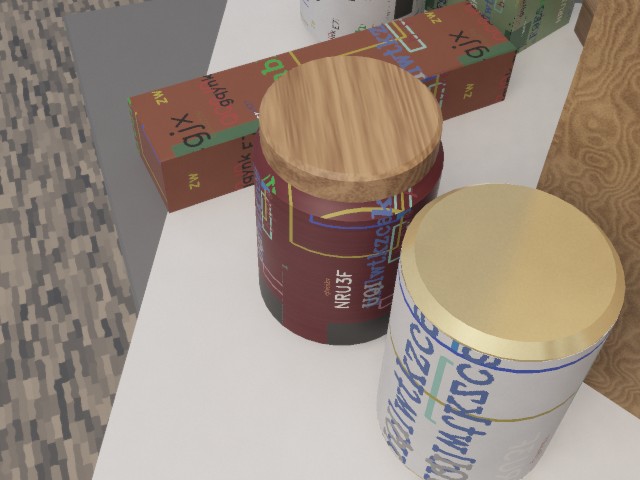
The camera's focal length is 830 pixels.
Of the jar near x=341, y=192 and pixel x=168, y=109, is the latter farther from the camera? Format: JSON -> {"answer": true}
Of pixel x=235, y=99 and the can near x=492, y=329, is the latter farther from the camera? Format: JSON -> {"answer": false}
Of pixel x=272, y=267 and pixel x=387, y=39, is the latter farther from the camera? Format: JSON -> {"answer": true}
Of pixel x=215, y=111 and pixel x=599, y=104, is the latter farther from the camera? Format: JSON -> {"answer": false}
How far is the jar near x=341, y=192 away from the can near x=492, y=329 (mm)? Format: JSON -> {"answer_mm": 77}
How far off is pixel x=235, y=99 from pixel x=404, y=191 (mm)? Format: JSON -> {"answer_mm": 148}
